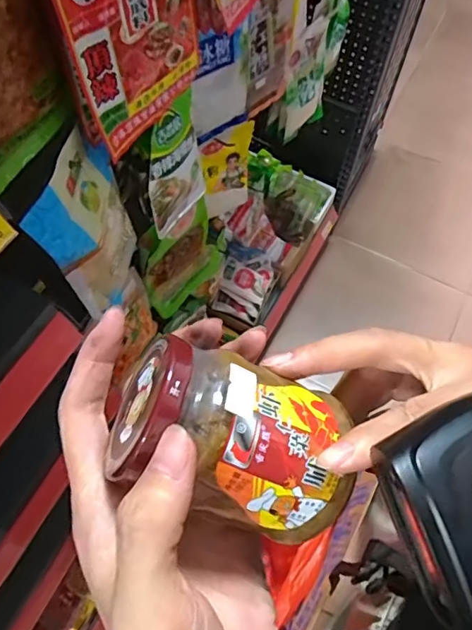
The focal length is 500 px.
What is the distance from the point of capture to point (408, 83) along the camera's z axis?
1793 millimetres

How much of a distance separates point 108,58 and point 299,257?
97.6 cm

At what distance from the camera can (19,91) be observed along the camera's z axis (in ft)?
1.333

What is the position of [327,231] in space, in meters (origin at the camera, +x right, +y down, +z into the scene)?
(0.258, -0.237, 1.412)

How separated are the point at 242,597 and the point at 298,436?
0.243 feet

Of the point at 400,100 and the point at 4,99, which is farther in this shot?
the point at 400,100

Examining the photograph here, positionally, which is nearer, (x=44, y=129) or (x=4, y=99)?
(x=4, y=99)

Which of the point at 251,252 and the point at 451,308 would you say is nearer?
the point at 251,252

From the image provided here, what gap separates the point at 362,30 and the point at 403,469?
1.131 metres

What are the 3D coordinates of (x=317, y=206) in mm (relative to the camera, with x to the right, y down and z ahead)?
(226, -298, 1374)

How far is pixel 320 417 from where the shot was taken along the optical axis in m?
0.211

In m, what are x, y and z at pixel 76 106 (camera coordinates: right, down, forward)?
(-0.145, -0.191, 0.464)

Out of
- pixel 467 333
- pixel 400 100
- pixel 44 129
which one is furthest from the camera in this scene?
pixel 400 100

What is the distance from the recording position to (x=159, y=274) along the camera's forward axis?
0.758m

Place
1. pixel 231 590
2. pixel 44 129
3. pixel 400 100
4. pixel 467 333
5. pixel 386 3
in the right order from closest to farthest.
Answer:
pixel 231 590
pixel 44 129
pixel 386 3
pixel 467 333
pixel 400 100

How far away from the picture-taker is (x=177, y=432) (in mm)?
175

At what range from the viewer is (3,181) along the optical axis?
0.428m

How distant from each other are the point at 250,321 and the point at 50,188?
0.824 metres

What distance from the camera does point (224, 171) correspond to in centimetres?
84.3

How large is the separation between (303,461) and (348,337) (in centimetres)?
6.2

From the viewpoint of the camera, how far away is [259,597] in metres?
0.216

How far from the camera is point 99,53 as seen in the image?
416 mm

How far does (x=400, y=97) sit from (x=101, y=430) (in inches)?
73.98
